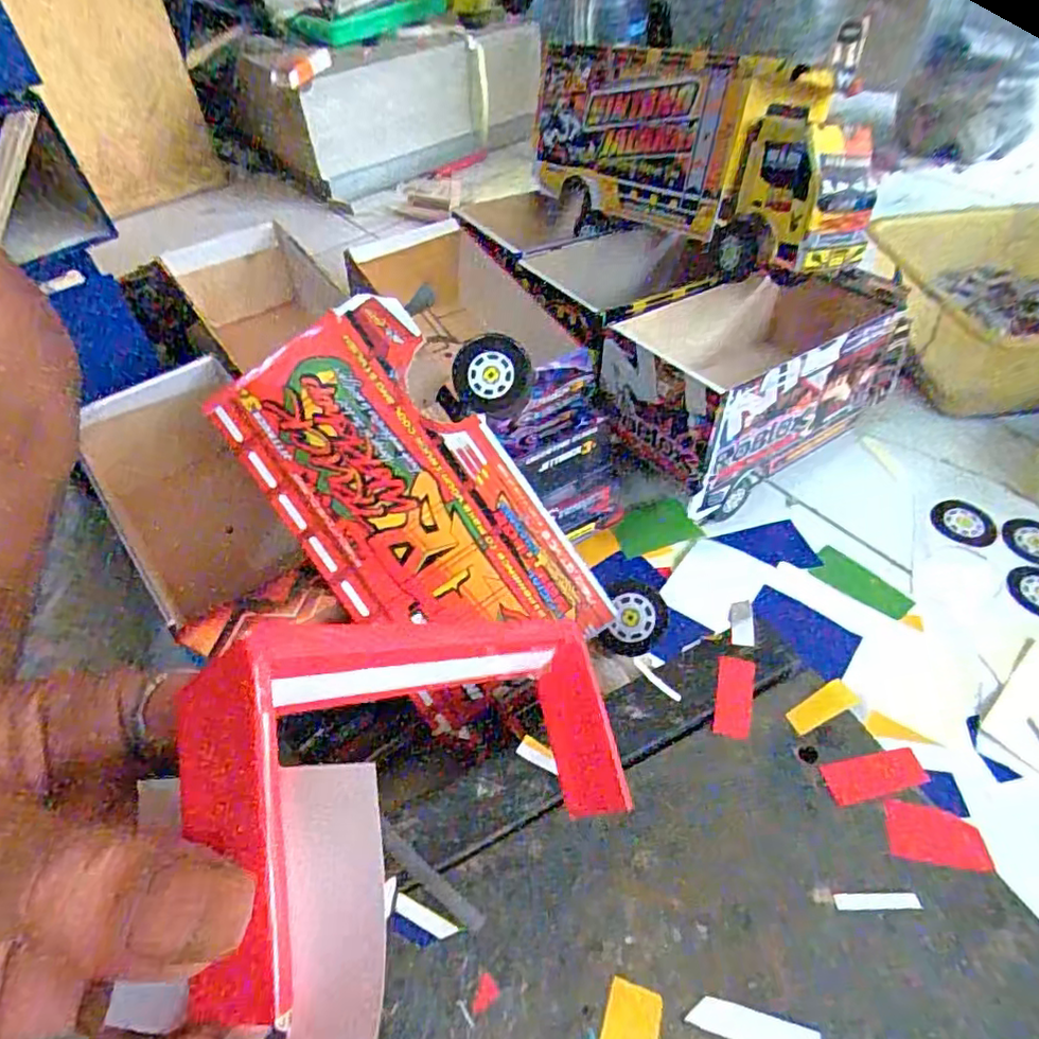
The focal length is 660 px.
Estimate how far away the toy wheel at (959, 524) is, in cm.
62.1
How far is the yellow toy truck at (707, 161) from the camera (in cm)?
62.6
